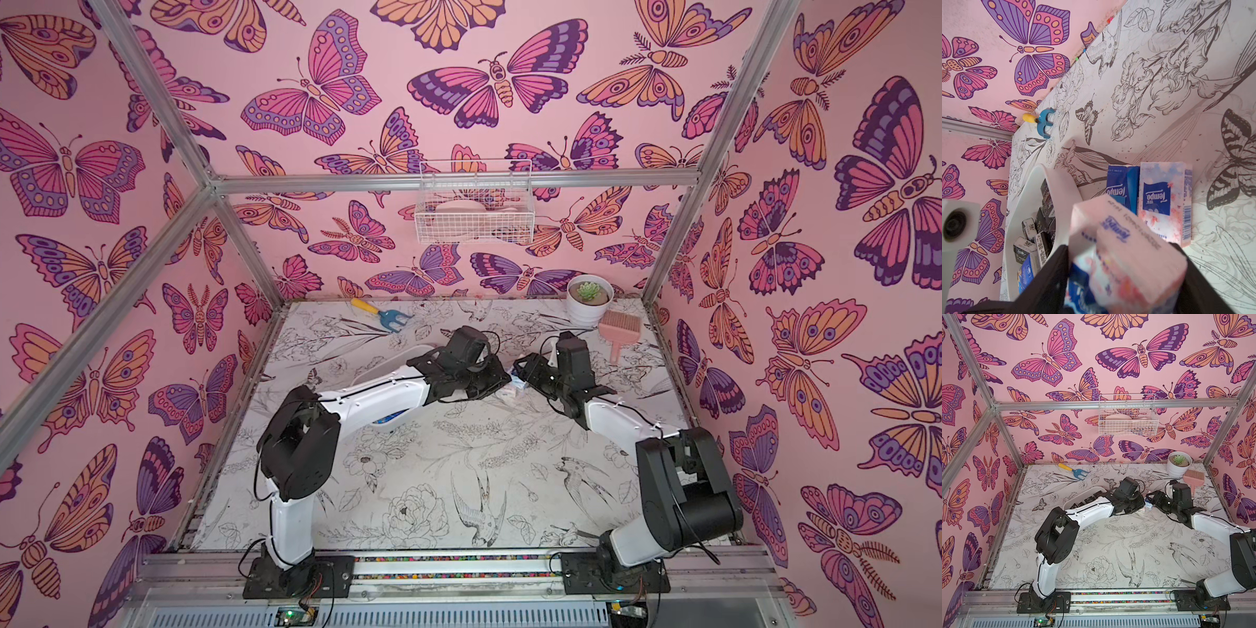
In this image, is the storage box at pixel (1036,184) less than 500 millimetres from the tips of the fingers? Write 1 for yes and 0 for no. 1
